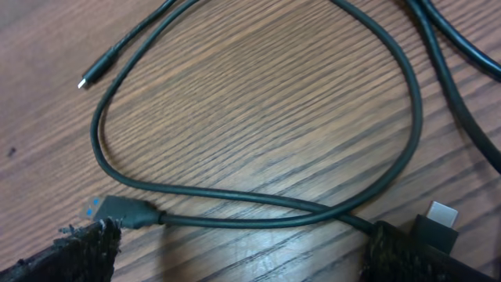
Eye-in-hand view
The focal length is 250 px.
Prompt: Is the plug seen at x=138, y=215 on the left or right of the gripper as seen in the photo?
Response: Should be left.

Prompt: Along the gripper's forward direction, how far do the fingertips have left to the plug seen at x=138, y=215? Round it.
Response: It's 0.02 meters.

